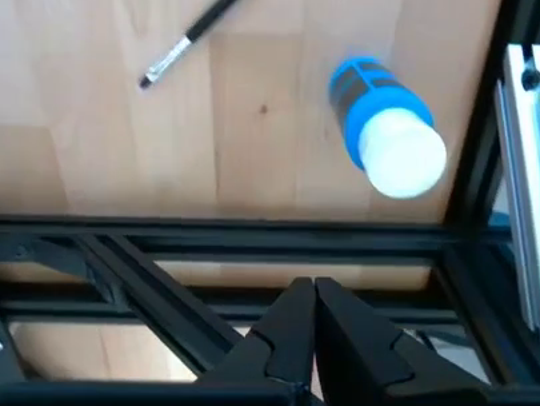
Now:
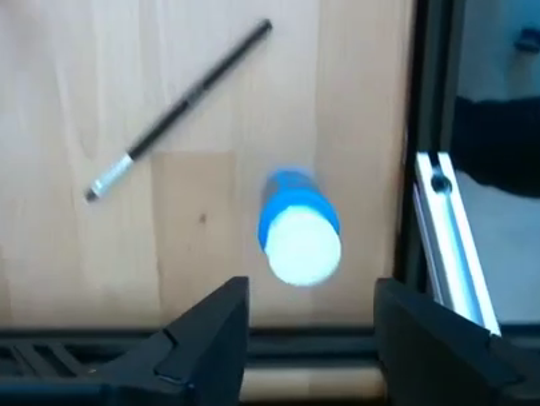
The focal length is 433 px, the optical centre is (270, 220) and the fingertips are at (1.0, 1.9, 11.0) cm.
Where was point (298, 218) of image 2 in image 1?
[398, 124]
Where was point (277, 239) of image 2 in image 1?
[376, 147]
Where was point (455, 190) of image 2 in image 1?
out of view
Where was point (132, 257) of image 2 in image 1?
[188, 147]
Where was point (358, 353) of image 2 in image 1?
[414, 251]
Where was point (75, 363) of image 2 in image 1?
[139, 254]
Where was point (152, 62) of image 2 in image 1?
out of view
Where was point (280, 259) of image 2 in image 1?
[380, 171]
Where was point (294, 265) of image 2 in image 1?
[395, 177]
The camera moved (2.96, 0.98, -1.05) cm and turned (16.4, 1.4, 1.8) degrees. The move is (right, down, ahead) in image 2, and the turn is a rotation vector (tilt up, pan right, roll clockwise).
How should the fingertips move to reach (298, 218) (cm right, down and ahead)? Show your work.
Match in image 1: (398, 124)
Lens distortion: small
Corrected for the turn = (398, 124) rotated by (-16.4, -1.4, -1.8) degrees = (383, 246)
Parallax in x = 383 - 298 = 85 px
Pixels from centre = 383 - 270 = 113 px
Depth = (focal length * move right - pixels from centre * move ahead) / parallax = (433 * 2.96 - 113 * (-1.05)) / 85 = (1281.68 - (-118.65)) / 85 = 1400.33 / 85 = 16.5 cm
Right of the camera = (x - centre x) * depth / focal length = (298 - 270) * 16.5 / 433 = 1.1 cm
Down from the camera = (y - centre y) * depth / focal length = (218 - 220) * 16.5 / 433 = -0.1 cm
From the fingertips = (right, down, depth) - fingertips = (1.1, -0.1, 16.5) - (1.0, 1.9, 11.0) = (0.1, -2.0, 5.5) cm
Is that point where the fingertips would close? no
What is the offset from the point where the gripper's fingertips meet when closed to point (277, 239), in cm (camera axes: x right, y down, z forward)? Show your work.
Match in image 1: (376, 147)
Lens distortion: small
Corrected for the turn = (376, 147) rotated by (-16.4, -1.4, -1.8) degrees = (364, 269)
Parallax in x = 364 - 277 = 87 px
Pixels from centre = 364 - 270 = 94 px
Depth = (focal length * move right - pixels from centre * move ahead) / parallax = (433 * 2.96 - 94 * (-1.05)) / 87 = (1281.68 - (-98.7)) / 87 = 1380.38 / 87 = 15.9 cm
Right of the camera = (x - centre x) * depth / focal length = (277 - 270) * 15.9 / 433 = 0.3 cm
Down from the camera = (y - centre y) * depth / focal length = (239 - 220) * 15.9 / 433 = 0.7 cm
From the fingertips = (right, down, depth) - fingertips = (0.3, 0.7, 15.9) - (1.0, 1.9, 11.0) = (-0.7, -1.2, 4.9) cm
Is that point where the fingertips would close? no
